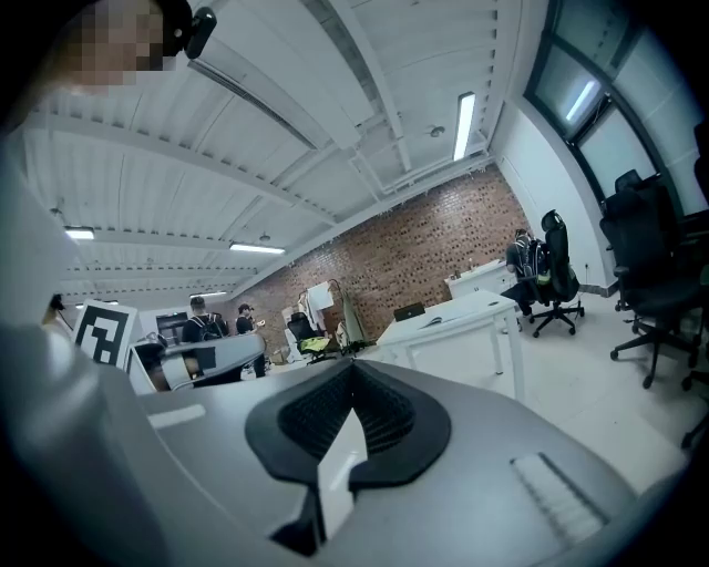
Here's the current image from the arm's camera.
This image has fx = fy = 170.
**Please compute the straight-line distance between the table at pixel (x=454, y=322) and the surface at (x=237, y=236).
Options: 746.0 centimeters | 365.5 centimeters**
365.5 centimeters

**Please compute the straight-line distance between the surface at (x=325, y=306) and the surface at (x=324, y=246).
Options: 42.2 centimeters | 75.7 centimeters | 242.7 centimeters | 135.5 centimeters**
135.5 centimeters

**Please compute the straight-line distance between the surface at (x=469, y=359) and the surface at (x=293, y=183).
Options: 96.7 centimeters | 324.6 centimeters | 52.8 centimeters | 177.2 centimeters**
324.6 centimeters

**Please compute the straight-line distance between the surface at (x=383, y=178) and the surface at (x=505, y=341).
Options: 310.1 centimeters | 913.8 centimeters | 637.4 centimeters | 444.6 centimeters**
310.1 centimeters

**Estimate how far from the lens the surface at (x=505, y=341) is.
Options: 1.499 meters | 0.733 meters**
1.499 meters

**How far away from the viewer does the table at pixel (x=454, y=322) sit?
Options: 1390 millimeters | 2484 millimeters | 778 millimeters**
778 millimeters

